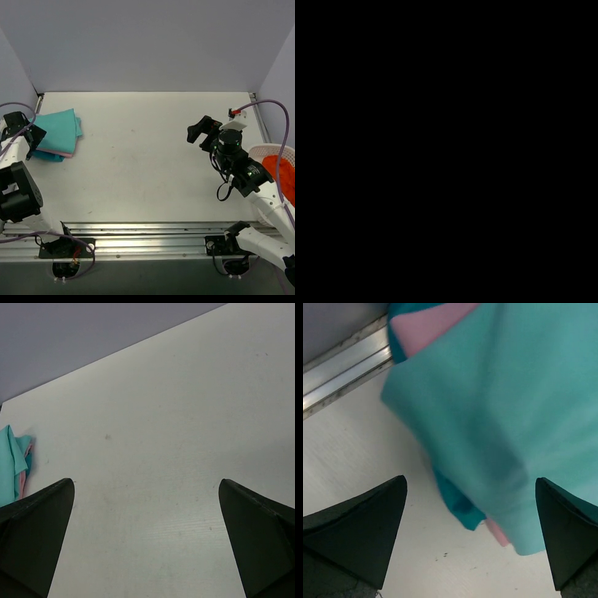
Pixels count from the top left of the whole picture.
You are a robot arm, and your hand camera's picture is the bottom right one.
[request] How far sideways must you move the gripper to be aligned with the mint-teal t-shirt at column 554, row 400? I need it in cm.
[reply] Right: 6.1 cm
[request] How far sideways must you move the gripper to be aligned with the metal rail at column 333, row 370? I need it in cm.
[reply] Left: 11.5 cm
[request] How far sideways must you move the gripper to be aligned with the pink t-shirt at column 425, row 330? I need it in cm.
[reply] Left: 3.2 cm
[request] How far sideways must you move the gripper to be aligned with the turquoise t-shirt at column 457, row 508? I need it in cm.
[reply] Left: 1.6 cm
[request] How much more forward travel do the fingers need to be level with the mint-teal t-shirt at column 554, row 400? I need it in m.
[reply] Approximately 0.067 m
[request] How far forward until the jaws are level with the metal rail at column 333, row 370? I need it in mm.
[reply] Approximately 92 mm
